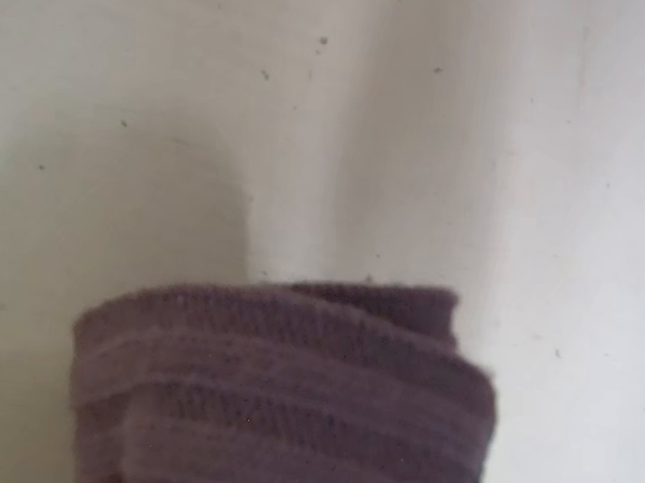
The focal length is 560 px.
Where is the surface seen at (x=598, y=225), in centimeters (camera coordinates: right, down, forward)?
(8.1, -0.3, 17.7)

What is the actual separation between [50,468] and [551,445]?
131 mm

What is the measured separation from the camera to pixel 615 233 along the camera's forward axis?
0.180 m

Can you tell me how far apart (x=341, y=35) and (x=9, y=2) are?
71 millimetres

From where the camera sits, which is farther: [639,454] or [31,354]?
[639,454]

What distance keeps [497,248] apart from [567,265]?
27 millimetres

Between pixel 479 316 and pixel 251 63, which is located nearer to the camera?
pixel 251 63

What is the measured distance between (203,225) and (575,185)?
11.3cm

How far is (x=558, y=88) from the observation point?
0.575 feet

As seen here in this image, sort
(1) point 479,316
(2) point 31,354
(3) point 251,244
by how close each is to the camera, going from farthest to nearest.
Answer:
1. (1) point 479,316
2. (3) point 251,244
3. (2) point 31,354

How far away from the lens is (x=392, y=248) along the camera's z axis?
0.139 meters

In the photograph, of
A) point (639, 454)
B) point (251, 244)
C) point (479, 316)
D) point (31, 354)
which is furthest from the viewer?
point (639, 454)

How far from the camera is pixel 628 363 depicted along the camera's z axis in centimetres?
17.7

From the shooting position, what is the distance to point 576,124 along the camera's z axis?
177mm

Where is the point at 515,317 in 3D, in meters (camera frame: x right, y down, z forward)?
(0.052, 0.020, 0.156)

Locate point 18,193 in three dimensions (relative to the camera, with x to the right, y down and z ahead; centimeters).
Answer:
(-5.6, -0.8, 10.0)

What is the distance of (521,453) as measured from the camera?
0.151 m

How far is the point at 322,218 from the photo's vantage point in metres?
0.130

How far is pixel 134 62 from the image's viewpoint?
115 mm

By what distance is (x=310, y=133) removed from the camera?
132mm

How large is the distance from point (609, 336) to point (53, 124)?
16.0cm

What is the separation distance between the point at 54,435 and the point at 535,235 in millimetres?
132

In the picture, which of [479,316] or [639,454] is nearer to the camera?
[479,316]
